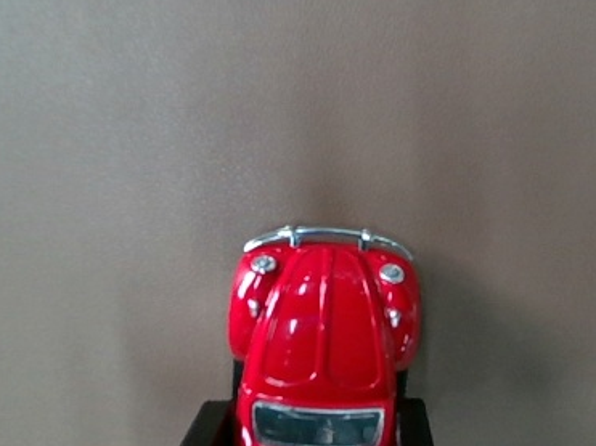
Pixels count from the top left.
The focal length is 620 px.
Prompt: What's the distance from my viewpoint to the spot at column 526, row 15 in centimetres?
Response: 14.8

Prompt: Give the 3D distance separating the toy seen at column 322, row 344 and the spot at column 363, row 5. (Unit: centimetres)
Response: 8.1

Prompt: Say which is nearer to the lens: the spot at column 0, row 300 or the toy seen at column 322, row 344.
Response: toy seen at column 322, row 344

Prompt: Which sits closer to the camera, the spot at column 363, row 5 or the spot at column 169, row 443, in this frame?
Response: spot at column 363, row 5

